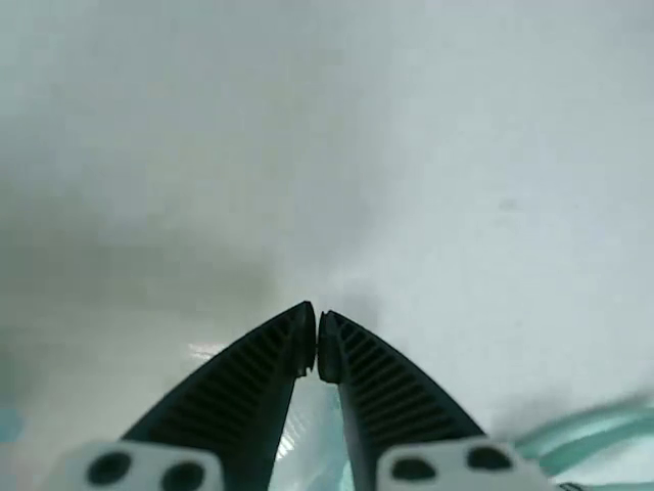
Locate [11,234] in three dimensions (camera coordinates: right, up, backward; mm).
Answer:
(-105, 4, -149)

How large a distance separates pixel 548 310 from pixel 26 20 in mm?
217

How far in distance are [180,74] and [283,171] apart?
46 millimetres

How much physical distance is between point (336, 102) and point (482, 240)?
3.12 inches

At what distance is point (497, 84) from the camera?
0.175m

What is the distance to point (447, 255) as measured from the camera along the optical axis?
0.599 ft

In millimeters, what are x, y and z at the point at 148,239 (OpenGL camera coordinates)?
(-65, 2, -159)

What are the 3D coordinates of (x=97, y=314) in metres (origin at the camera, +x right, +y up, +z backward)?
(-0.083, -0.024, -0.159)

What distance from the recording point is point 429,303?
0.604 ft

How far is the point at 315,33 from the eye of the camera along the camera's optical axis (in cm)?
15.9

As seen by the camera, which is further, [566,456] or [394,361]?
[566,456]

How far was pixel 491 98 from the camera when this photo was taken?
175 mm

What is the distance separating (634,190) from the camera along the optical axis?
199 millimetres

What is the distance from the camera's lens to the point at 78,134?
0.148 meters

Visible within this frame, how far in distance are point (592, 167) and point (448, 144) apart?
0.216 feet

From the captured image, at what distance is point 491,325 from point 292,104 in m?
0.119

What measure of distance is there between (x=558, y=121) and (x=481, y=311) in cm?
8.2

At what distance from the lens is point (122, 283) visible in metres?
0.159

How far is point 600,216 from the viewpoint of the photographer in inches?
7.75

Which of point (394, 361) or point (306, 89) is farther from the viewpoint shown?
point (306, 89)
